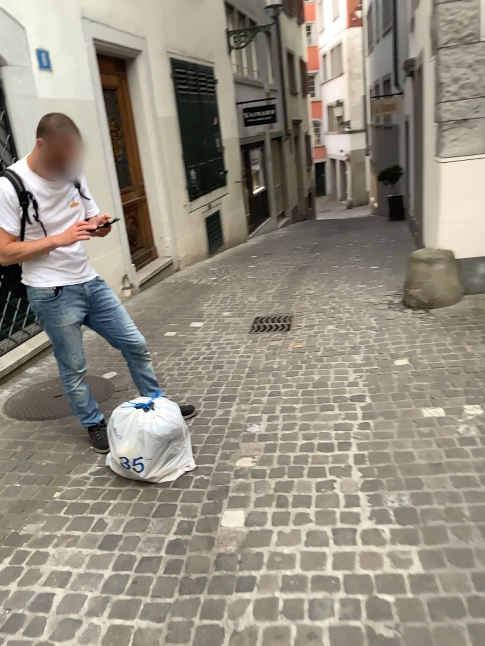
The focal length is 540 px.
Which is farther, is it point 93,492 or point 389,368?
point 389,368

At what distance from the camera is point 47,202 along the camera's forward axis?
8.28 ft

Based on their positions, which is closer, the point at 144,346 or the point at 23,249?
the point at 23,249

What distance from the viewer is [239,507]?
233cm

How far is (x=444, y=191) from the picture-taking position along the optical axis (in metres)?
4.49

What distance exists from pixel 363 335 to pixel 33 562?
2.82 metres

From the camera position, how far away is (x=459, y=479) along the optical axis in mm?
2293

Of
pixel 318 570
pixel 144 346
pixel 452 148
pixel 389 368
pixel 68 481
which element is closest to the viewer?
pixel 318 570

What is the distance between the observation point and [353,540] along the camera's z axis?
6.69ft

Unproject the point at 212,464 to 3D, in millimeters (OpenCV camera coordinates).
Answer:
(-157, 718, 2688)

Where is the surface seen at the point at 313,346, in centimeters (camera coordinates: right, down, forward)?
(53, 19, 411)

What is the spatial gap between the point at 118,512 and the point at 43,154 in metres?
1.63

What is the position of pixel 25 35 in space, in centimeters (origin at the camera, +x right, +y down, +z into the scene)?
(-180, -235, 441)

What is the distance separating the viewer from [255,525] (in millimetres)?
2205

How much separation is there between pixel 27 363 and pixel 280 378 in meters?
2.08

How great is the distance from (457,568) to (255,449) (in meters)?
1.16

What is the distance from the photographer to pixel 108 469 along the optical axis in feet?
8.87

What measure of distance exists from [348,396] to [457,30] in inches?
124

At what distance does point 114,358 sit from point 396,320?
2305 millimetres

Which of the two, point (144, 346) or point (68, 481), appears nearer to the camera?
point (68, 481)

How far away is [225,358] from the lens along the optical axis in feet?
13.4

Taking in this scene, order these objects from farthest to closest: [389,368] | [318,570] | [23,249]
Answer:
[389,368]
[23,249]
[318,570]

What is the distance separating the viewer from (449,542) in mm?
1960
